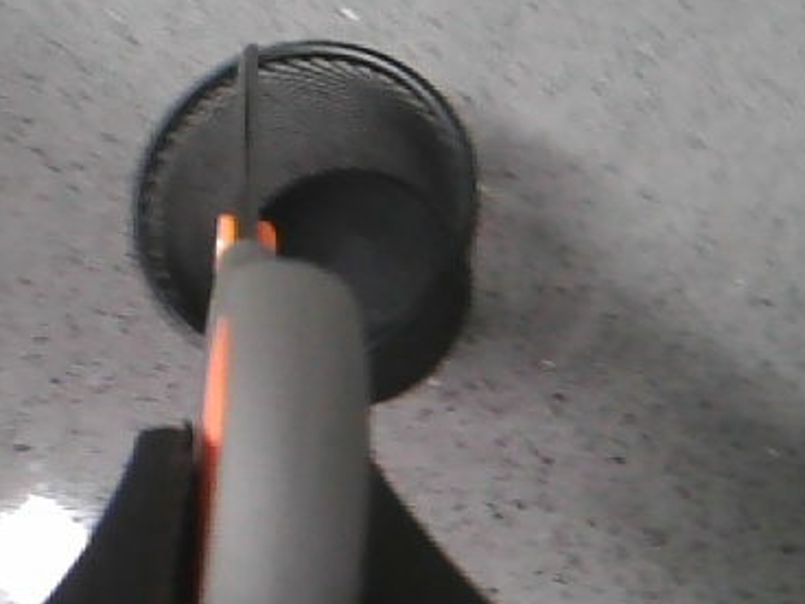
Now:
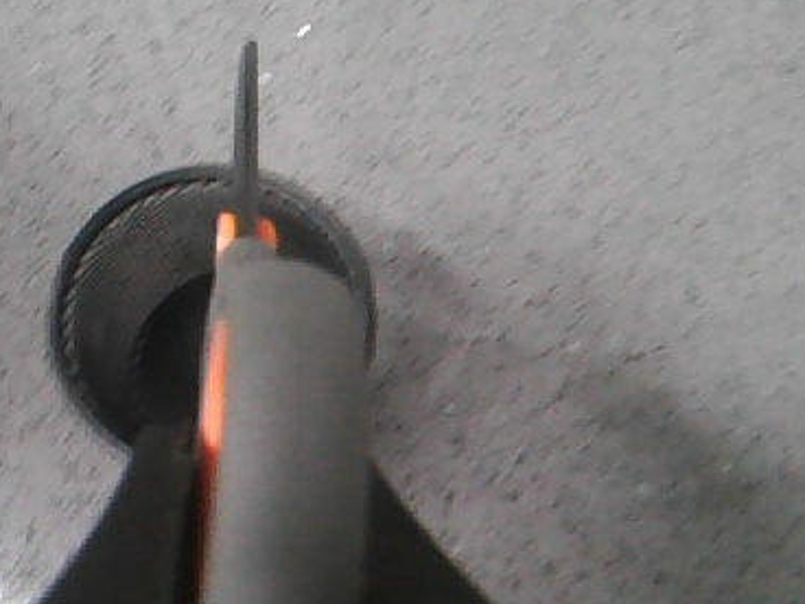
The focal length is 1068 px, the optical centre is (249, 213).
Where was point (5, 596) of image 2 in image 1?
hidden
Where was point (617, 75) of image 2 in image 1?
out of view
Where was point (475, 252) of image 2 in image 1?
[591, 193]
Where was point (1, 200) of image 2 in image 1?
[77, 154]
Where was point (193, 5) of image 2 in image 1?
out of view
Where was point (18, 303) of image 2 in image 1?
[95, 259]
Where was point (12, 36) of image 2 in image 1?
out of view
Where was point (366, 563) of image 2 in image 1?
on the gripper
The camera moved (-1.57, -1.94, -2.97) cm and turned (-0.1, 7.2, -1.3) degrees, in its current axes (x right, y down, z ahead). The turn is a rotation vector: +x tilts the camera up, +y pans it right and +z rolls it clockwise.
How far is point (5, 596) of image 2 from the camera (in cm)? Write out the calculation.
In image 1: hidden, so can't triangulate
Depth: about 36.2 cm
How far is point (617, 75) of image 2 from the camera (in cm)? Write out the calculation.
In image 1: out of view, so can't triangulate
Depth: about 40.8 cm
